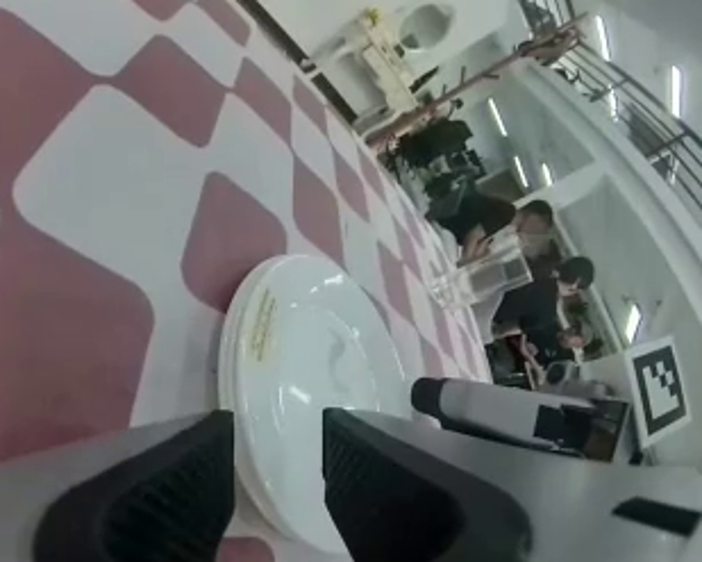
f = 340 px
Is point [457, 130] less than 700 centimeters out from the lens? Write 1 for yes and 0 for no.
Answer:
1
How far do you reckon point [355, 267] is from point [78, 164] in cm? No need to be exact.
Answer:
around 23 centimeters
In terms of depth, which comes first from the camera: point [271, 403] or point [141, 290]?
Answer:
point [141, 290]
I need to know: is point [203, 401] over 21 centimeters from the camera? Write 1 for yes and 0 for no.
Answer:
0
